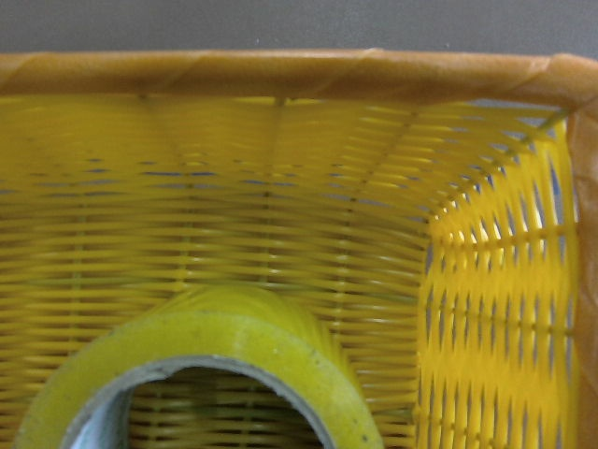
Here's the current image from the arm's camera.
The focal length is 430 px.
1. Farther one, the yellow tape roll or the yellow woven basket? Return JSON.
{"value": "yellow woven basket"}
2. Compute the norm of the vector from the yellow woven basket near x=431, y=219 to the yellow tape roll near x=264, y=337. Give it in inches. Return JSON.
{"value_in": 3.3}
